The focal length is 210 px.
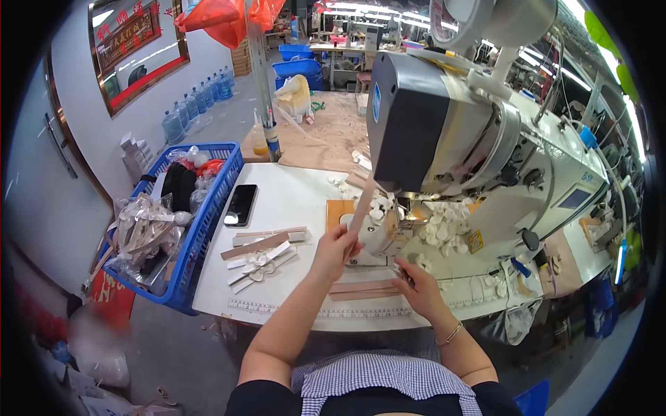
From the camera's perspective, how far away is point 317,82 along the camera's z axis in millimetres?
2404

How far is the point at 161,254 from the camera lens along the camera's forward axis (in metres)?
0.460

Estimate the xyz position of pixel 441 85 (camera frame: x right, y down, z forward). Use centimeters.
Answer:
(9.3, -10.5, 14.0)

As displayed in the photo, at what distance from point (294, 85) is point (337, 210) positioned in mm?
635

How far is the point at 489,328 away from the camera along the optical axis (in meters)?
0.445

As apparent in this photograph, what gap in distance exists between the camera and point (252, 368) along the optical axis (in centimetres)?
25.5

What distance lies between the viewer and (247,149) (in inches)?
31.35

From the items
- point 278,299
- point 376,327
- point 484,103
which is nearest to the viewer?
point 484,103

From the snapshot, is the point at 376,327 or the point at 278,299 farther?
the point at 278,299

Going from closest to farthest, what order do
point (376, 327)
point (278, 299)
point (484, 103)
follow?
point (484, 103), point (376, 327), point (278, 299)

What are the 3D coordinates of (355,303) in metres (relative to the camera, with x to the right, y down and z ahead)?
(0.051, 0.201, 0.428)

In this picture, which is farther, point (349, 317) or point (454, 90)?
point (349, 317)

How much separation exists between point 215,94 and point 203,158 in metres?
3.068

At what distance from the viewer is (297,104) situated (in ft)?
2.874

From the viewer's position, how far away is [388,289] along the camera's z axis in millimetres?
441

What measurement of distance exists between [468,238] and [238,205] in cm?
67.0

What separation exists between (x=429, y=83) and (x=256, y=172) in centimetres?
64.4

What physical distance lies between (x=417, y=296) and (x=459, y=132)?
0.290 m

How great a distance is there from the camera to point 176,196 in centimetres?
54.4

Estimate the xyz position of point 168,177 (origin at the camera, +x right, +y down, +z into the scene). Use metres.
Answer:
(-0.539, -0.109, 0.547)

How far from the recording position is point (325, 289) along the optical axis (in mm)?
354

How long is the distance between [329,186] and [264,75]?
1.318 feet
